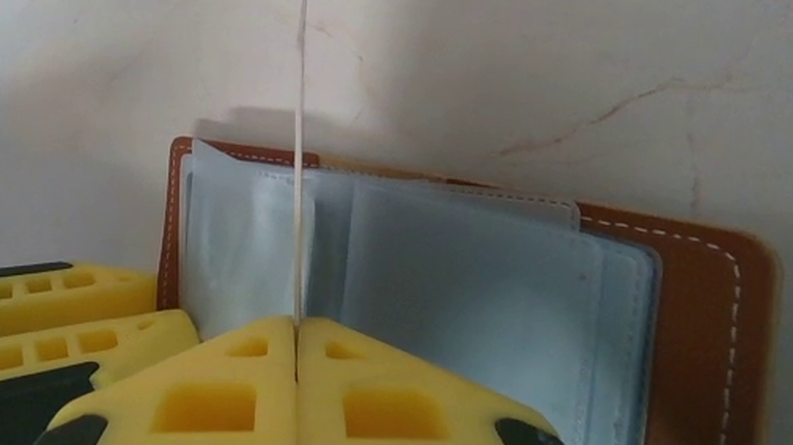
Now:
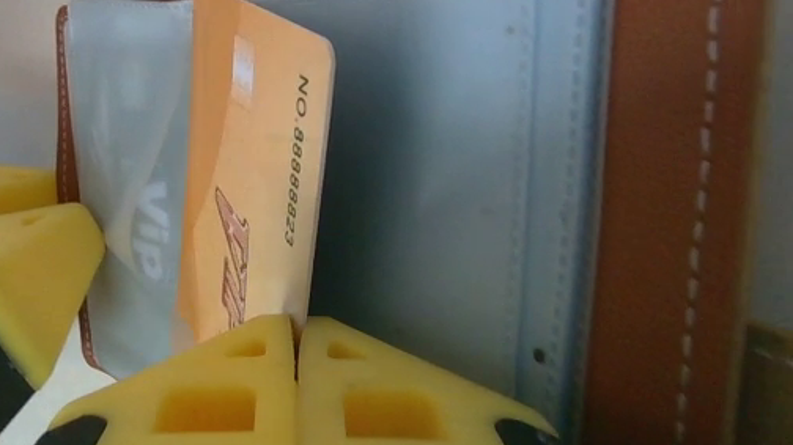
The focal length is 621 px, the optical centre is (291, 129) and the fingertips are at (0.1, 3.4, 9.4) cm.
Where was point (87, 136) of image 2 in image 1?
[194, 254]
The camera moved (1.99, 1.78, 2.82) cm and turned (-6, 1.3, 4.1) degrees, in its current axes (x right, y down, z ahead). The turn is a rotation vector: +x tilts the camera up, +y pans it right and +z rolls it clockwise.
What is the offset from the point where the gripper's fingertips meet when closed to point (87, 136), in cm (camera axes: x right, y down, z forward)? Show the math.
In image 1: (194, 254)
Lens distortion: small
With the camera's turn undone = (194, 254) rotated by (6, -1.3, -4.1) degrees = (188, 195)
Parallax in x = 188 - 87 = 101 px
Pixels from centre = 188 - 291 = -103 px
Depth = (focal length * move right - pixels from centre * move ahead) / parallax = (621 * 1.99 - (-103) * 2.82) / 101 = (1235.79 - (-290.46)) / 101 = 1526.25 / 101 = 15.1 cm
Right of the camera = (x - centre x) * depth / focal length = (87 - 291) * 15.1 / 621 = -5.0 cm
Down from the camera = (y - centre y) * depth / focal length = (136 - 129) * 15.1 / 621 = 0.2 cm
From the fingertips = (right, down, depth) - fingertips = (-5.0, 0.2, 15.1) - (0.1, 3.4, 9.4) = (-5.1, -3.2, 5.7) cm
Would the fingertips close on that exact spot? no
